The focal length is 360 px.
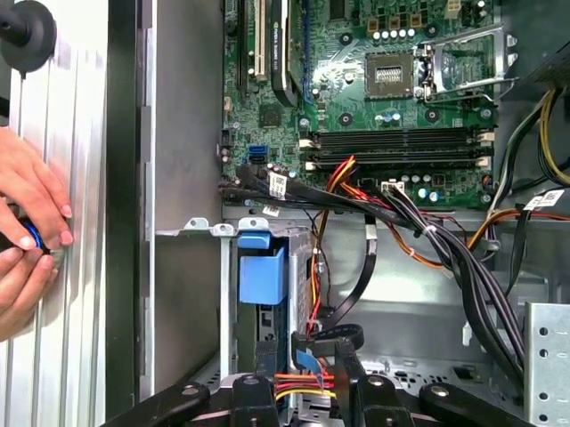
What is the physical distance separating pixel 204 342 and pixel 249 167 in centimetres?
15.8

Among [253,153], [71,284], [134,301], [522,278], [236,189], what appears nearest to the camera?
[134,301]

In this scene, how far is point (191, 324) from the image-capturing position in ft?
0.938

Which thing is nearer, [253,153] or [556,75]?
[556,75]

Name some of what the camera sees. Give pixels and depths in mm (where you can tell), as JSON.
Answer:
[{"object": "small blue connector", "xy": [307, 365]}, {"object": "loose black cables", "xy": [445, 250]}, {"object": "disk", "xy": [263, 277], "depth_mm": 195}]

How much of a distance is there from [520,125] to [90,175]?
433 millimetres

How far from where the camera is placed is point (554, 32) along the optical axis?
220 mm

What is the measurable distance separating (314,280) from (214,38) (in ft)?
0.799

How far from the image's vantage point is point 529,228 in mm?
226

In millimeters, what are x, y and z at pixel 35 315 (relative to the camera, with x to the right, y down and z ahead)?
(-288, 114, 406)

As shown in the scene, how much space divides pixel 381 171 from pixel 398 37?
0.395ft

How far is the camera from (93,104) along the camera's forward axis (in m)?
0.404

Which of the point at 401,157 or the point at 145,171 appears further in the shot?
the point at 401,157

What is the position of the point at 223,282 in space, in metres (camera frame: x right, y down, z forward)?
(-0.034, 0.037, 0.203)

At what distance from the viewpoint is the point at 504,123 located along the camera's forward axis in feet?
0.993

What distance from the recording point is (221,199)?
34.7 centimetres

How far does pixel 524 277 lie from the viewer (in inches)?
9.21

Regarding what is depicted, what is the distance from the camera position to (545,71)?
245mm
